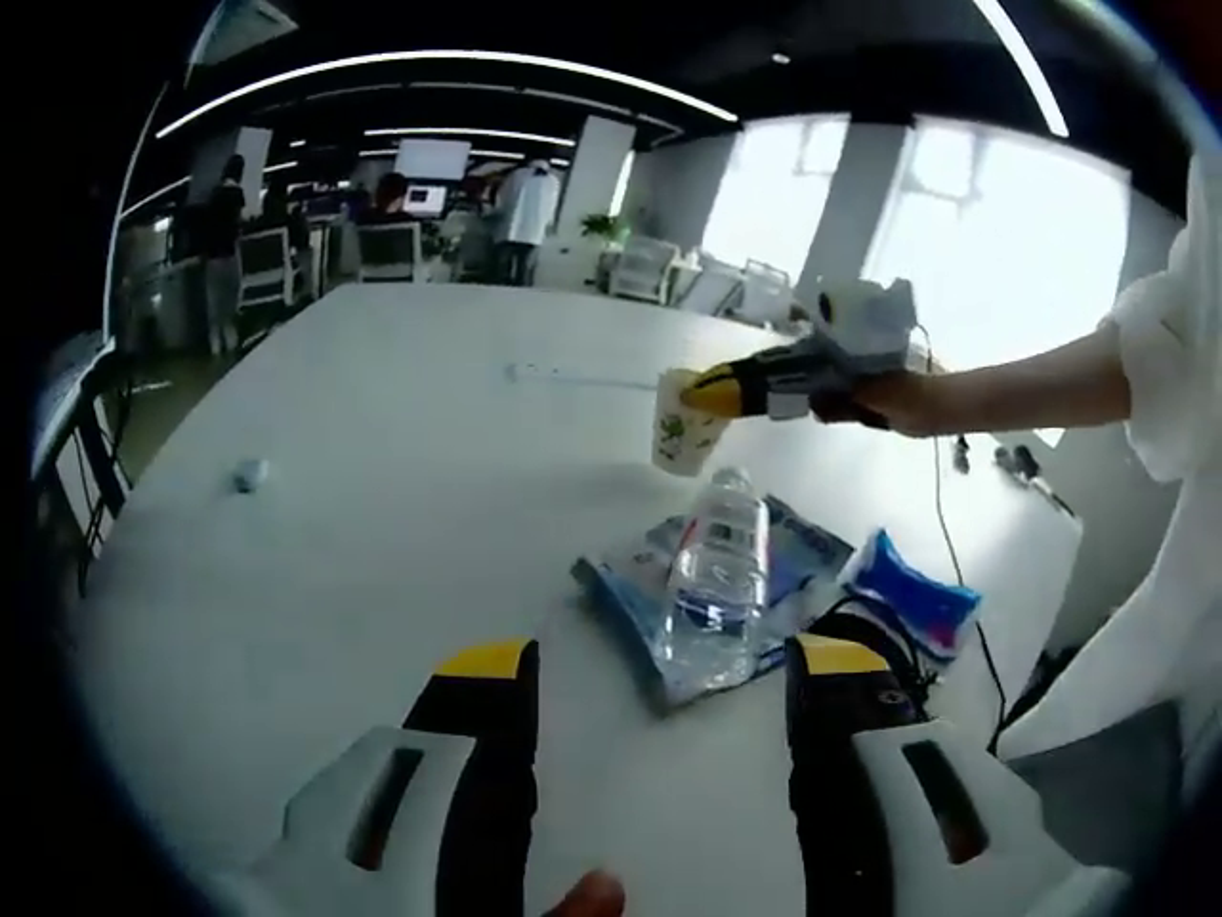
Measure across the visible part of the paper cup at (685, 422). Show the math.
True span ≈ 5.8 cm
Edge pixels: (656, 420), (724, 426)
Span in pixels = √((724 - 656)² + (426 - 420)²) = 68 px
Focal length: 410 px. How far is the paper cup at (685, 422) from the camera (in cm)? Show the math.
Depth = focal length · true span / span in pixels = 410 · 5.8 / 68 = 35.0 cm
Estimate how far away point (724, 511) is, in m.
0.247
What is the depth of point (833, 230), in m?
2.485
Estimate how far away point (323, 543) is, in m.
0.206
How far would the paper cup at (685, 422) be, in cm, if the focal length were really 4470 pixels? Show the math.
Depth = focal length · true span / span in pixels = 4470 · 5.8 / 68 = 381.3 cm
